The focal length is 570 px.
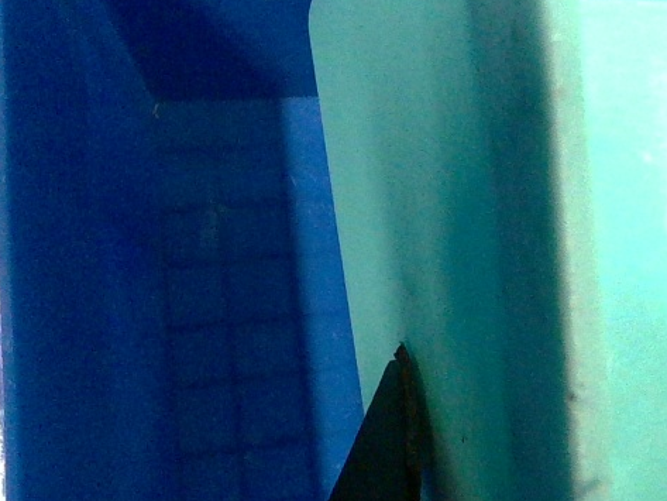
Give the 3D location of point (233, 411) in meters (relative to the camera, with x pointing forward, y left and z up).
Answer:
(0.281, 0.048, -0.079)

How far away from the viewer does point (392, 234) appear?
0.097m

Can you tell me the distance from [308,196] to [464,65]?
0.243 m

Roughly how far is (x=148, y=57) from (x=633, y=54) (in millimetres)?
198

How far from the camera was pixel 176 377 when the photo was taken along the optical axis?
0.281 metres

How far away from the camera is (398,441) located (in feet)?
0.256

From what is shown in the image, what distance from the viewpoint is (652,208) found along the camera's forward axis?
0.162 meters

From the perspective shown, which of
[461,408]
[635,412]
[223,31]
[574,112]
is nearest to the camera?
[574,112]

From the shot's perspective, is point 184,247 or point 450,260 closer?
point 450,260

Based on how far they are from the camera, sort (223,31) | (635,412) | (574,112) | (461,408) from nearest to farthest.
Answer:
(574,112), (461,408), (635,412), (223,31)

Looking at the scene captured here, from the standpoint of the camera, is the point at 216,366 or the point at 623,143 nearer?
the point at 623,143

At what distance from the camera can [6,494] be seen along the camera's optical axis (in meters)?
0.103

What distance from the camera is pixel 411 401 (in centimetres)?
8.8

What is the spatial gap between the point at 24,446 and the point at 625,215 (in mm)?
155

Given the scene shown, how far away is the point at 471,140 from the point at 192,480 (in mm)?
255

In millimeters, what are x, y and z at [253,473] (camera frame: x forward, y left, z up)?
(274, 38, -107)

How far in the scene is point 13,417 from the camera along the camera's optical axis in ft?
0.353

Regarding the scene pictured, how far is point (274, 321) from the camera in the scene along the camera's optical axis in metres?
0.291

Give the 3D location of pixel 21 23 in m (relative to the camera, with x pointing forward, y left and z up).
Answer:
(0.137, 0.071, 0.052)

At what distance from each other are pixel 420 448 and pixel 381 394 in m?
0.010

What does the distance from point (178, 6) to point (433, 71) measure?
19.2 centimetres

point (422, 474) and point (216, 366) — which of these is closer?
point (422, 474)

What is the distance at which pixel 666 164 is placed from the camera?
16.5 cm
